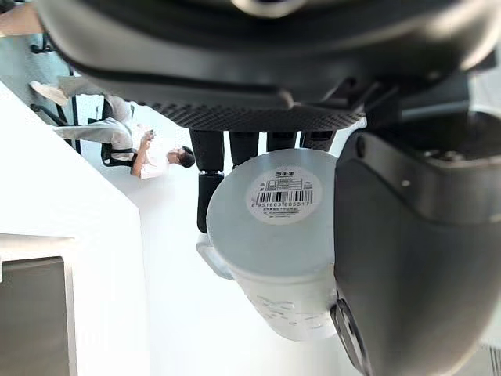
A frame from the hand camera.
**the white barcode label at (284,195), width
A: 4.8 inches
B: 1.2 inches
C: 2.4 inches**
B

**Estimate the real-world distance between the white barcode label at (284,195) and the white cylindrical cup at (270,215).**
0.4 inches.

